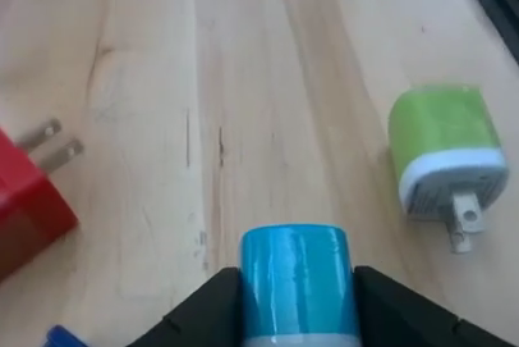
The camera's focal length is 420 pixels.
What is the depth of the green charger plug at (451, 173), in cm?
13.4
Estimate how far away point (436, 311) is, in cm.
7.8
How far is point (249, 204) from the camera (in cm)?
14.4
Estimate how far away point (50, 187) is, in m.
0.120
